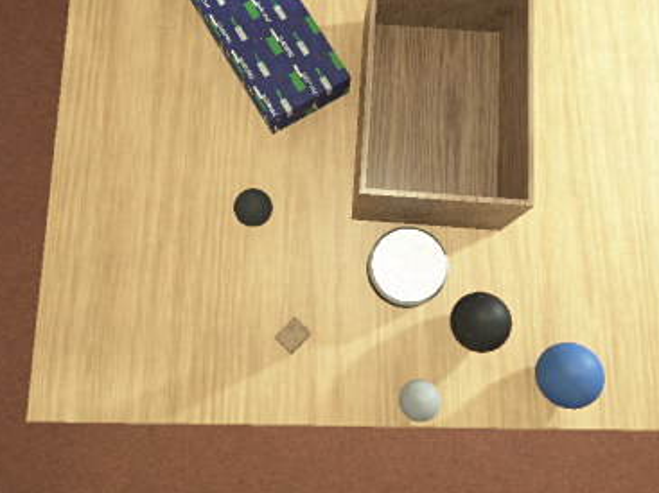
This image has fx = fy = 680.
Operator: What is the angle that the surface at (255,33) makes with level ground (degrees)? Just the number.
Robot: 0
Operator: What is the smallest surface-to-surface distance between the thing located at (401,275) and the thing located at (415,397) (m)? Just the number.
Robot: 0.075
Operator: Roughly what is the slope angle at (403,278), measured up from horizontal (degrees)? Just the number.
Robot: 0
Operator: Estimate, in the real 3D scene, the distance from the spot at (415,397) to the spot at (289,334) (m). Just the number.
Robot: 0.143
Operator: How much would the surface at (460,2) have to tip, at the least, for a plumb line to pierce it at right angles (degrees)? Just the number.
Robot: 90
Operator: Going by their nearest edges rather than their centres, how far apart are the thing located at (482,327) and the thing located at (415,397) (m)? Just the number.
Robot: 0.050
